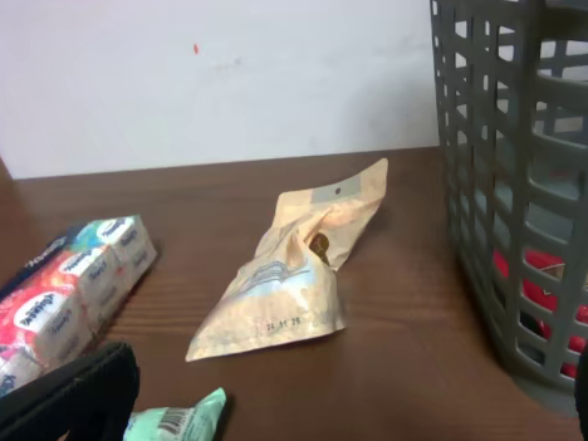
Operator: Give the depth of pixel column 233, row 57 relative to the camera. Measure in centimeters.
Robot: 57
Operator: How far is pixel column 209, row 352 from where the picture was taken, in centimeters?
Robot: 32
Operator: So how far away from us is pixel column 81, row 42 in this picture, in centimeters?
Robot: 58
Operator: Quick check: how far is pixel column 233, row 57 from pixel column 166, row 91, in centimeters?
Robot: 11
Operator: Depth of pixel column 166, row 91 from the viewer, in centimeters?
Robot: 61
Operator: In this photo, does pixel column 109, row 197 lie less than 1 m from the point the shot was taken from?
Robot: Yes
